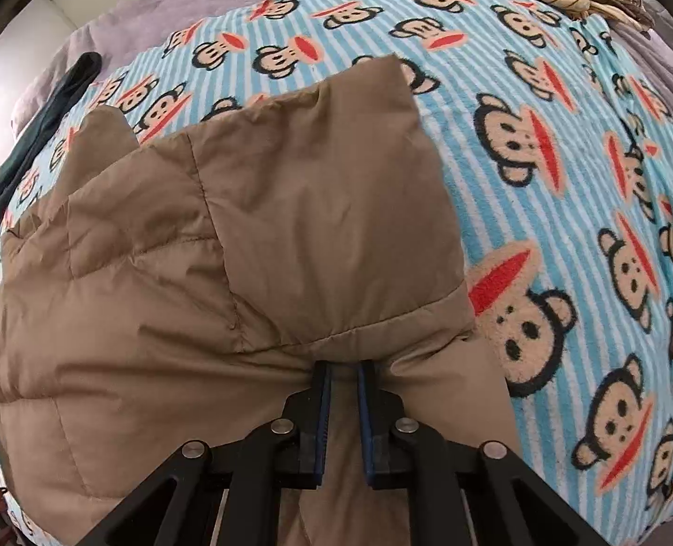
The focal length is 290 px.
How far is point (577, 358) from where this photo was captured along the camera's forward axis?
112 millimetres

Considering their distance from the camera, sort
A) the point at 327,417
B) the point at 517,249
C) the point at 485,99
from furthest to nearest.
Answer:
the point at 485,99 → the point at 517,249 → the point at 327,417

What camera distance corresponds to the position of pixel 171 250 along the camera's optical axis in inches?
3.81

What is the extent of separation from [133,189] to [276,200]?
0.06 metres

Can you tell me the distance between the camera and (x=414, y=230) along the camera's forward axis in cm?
9.8

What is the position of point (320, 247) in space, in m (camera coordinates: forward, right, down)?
(0.098, -0.005, -0.009)

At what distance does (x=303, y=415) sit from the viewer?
0.08 m

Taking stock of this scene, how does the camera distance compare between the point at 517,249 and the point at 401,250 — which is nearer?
the point at 401,250

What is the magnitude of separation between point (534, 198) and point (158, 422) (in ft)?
0.73

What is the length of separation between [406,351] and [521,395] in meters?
0.07

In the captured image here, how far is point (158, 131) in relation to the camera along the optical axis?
0.712 ft

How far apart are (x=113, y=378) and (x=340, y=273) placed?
105 mm

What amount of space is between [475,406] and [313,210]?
9.2 cm

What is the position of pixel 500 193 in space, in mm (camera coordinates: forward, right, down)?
(140, 92, -47)

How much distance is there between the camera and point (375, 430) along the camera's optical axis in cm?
7.1

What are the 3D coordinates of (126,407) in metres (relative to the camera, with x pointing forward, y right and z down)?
(0.088, -0.090, 0.054)

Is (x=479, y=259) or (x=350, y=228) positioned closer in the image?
(x=350, y=228)

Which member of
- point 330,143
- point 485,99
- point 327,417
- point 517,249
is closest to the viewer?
point 327,417

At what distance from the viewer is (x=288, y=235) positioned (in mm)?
98

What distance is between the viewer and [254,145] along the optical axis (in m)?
0.10

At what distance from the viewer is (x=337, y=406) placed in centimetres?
10.8

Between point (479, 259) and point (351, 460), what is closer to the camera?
point (351, 460)

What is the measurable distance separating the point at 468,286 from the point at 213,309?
0.376 ft
